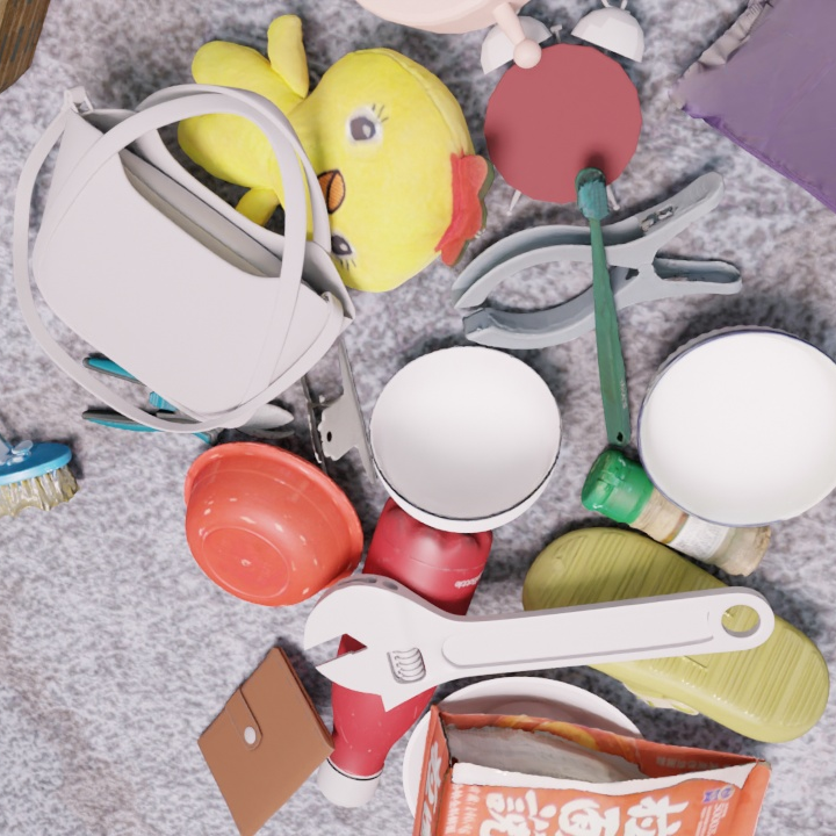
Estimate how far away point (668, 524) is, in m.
0.638
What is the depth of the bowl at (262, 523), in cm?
69.6
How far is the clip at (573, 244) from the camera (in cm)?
62.5
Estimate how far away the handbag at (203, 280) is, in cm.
59.4
